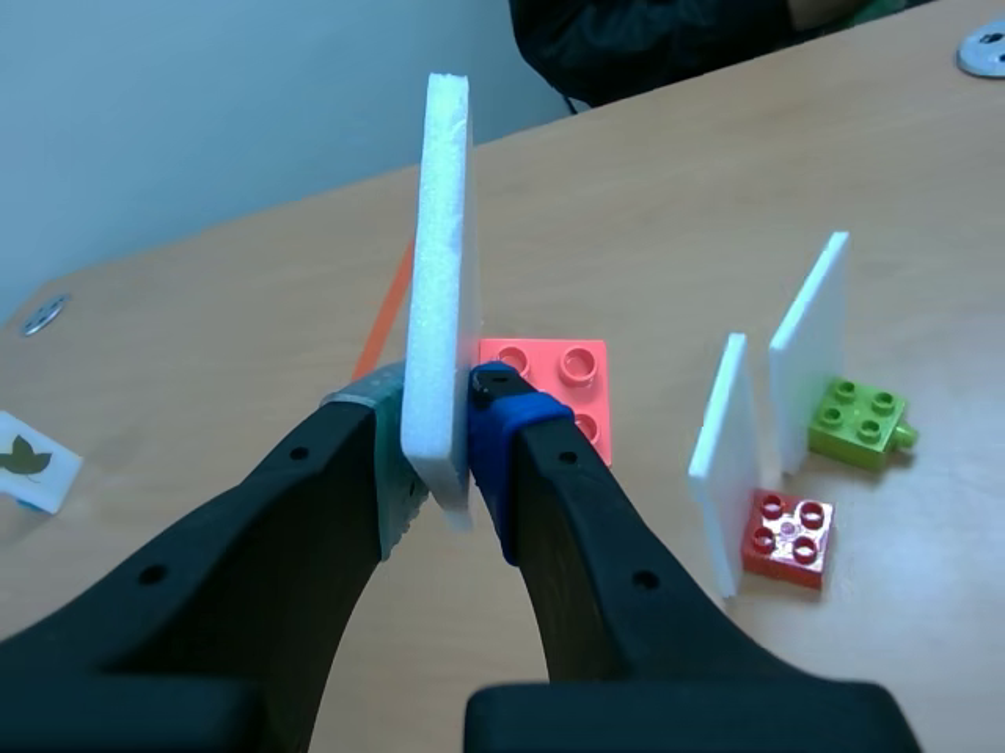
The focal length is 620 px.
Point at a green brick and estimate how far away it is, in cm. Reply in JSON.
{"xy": [859, 427], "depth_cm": 27.2}
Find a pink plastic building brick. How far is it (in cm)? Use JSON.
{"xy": [567, 369], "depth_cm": 15.0}
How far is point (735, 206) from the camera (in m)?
0.43
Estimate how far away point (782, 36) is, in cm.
64.9
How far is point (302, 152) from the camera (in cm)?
105.5
